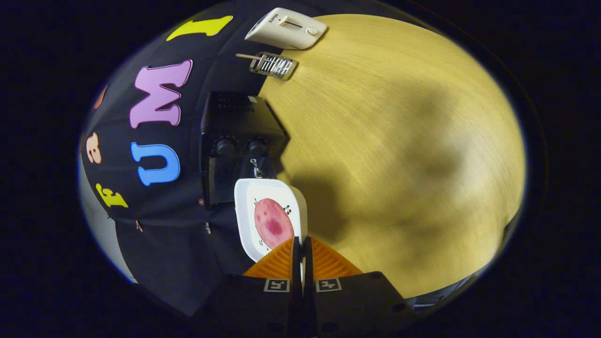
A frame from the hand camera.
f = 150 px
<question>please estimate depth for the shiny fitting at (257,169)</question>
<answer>Estimated at 33.2 cm.</answer>
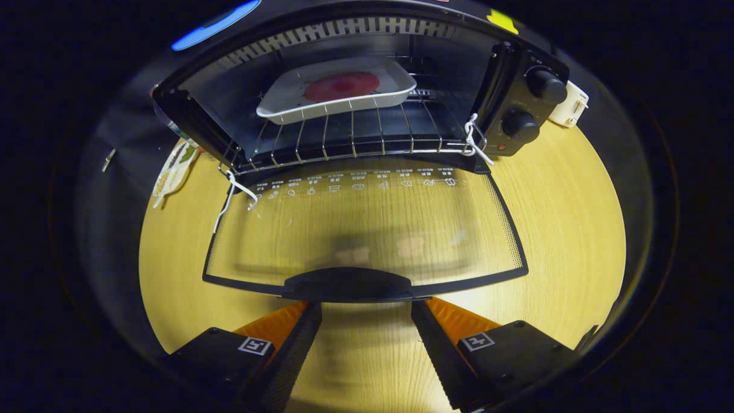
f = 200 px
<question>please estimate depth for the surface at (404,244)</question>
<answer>Estimated at 17.5 cm.</answer>
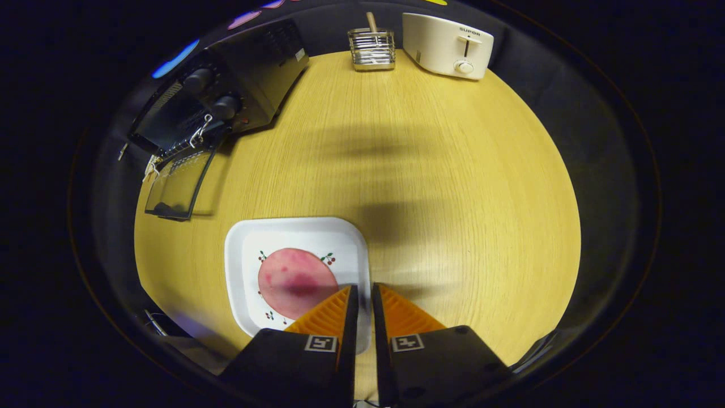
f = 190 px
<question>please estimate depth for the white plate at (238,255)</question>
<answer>Estimated at 17.5 cm.</answer>
